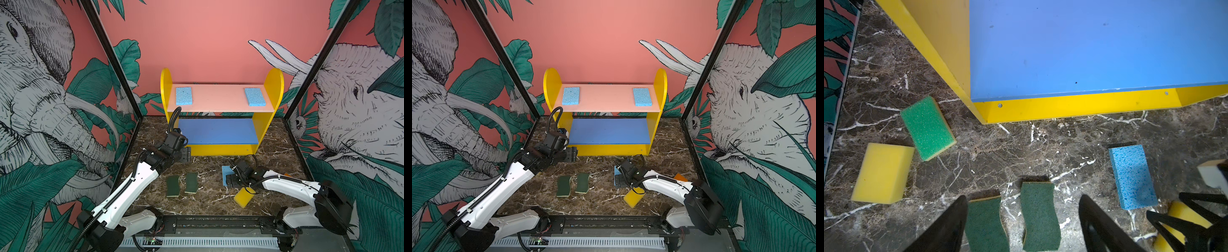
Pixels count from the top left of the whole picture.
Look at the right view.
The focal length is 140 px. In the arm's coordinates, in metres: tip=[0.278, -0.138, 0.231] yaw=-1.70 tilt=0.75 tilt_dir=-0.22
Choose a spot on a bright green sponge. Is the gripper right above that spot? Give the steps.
Bright green sponge: at (927, 128)
Spot straight below the gripper: (1011, 177)
Offset right in the image ≈ -0.178 m
Offset up in the image ≈ 0.093 m
Image right, in the arm's axes = (cos(yaw), sin(yaw)) = (cos(-1.70), sin(-1.70)) = (-0.129, -0.992)
Image up, in the arm's axes = (-sin(yaw), cos(yaw)) = (0.992, -0.129)
Move = offset right × image right + offset up × image up = -0.178 × (-0.129, -0.992) + 0.093 × (0.992, -0.129) = (0.115, 0.165) m
Target = tip + move = (0.278, -0.138) + (0.115, 0.165) = (0.393, 0.027) m
Length of the move = √(0.115² + 0.165²) = 0.201 m
Lined up (within 0.02 m)? 0.201 ≥ 0.02, so no
